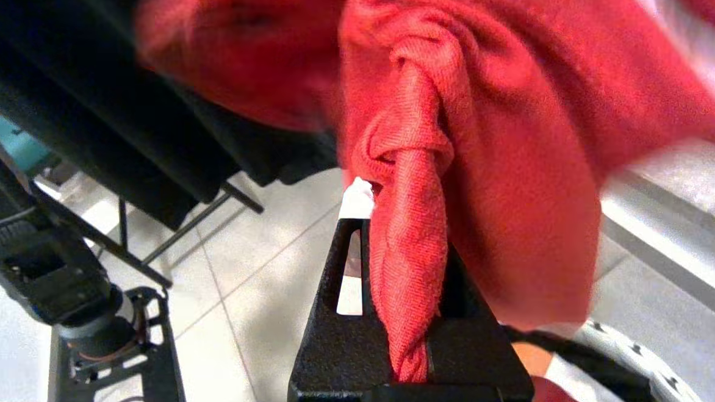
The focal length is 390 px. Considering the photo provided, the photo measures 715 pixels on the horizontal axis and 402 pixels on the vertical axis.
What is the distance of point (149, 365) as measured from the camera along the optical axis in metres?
0.525

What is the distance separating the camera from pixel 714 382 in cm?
59.9

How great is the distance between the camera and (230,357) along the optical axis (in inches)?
39.57

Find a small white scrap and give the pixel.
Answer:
(356, 199)

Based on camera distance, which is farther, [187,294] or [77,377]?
[187,294]

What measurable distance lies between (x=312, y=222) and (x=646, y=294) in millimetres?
768

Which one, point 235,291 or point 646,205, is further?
point 235,291

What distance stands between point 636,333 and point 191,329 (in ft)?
3.482

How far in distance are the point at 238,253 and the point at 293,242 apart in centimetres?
19.8

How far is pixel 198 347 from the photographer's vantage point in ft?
3.511

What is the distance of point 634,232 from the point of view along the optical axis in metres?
0.683

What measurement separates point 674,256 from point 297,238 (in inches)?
32.64

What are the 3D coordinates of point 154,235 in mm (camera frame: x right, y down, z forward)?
(-744, 125, 1426)

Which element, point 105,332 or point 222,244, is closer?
point 105,332

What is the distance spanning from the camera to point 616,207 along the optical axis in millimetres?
701

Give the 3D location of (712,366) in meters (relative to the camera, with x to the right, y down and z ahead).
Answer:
(0.544, 0.255, 0.606)

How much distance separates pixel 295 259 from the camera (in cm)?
107.6

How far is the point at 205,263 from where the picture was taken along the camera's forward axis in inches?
48.44
